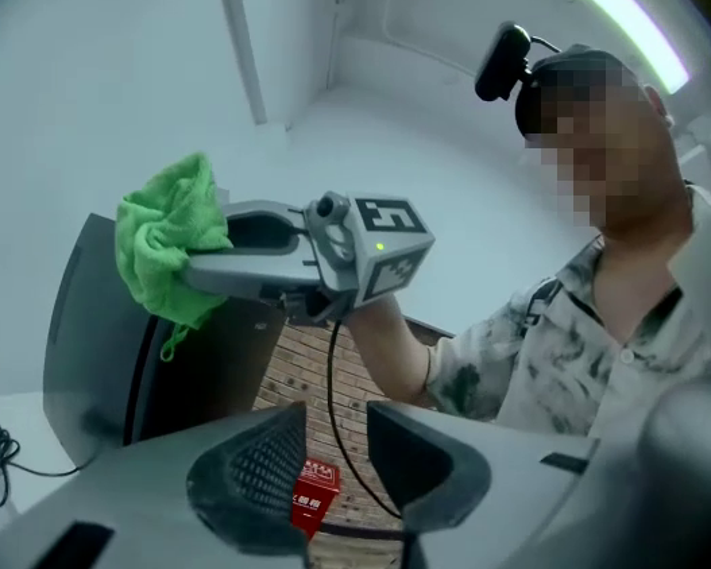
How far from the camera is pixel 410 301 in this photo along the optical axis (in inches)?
40.56

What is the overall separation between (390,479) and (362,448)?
3.835 feet

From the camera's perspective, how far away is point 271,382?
3.073 ft

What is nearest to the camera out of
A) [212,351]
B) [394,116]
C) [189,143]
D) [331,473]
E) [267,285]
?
[267,285]

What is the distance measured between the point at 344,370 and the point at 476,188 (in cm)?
152.0

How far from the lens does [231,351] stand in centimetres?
31.8

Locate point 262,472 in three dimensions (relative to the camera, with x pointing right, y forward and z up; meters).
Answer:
(-0.034, 0.054, -0.071)

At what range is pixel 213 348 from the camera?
10.32 inches

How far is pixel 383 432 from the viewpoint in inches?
3.12

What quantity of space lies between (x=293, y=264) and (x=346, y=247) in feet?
0.142

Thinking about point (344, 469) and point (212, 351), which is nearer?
point (212, 351)

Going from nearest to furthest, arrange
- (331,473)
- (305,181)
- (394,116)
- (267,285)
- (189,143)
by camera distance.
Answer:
(267,285) < (189,143) < (331,473) < (305,181) < (394,116)

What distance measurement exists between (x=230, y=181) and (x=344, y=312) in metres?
1.059

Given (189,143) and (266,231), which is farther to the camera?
(189,143)

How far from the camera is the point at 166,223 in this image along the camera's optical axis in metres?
0.086

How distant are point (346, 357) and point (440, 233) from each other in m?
0.889

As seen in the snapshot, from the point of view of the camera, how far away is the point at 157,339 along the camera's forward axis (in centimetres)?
15.9

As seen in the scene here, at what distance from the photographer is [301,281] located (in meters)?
0.141

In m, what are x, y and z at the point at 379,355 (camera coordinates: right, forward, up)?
(0.035, 0.273, -0.098)

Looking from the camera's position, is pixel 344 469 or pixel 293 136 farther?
pixel 293 136

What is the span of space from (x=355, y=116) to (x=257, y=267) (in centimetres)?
172.5

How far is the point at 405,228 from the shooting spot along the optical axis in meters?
0.160

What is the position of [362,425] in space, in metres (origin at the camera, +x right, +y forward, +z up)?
(0.049, 0.955, -0.757)
